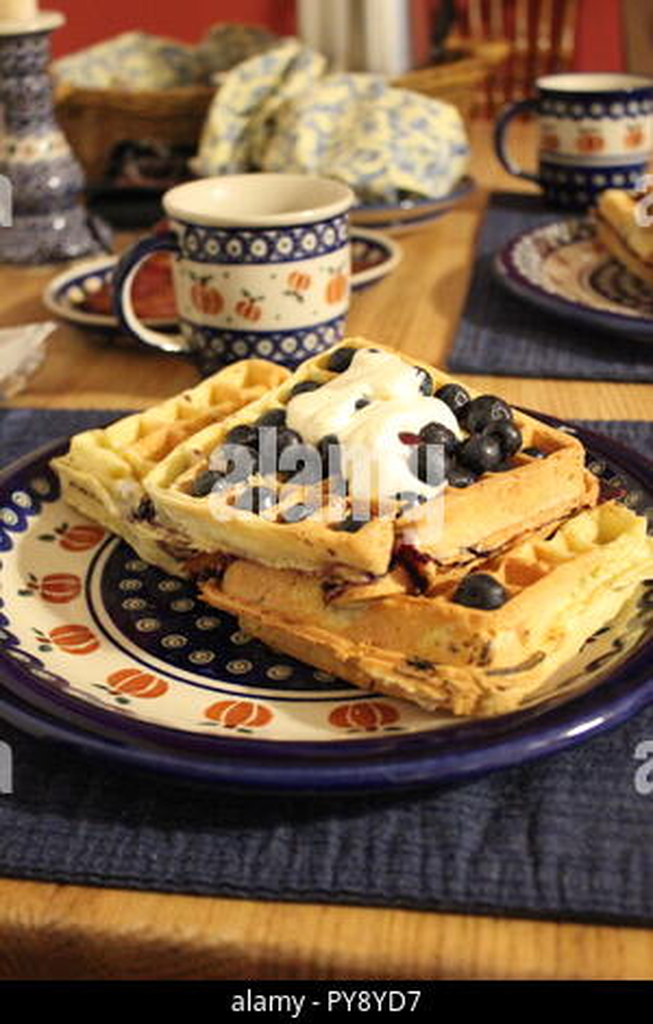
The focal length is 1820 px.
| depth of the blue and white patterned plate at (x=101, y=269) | 986 millimetres |
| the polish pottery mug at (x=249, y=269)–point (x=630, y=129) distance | 332 millimetres |
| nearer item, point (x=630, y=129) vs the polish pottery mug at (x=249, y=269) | the polish pottery mug at (x=249, y=269) |
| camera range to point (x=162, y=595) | 710 millimetres |
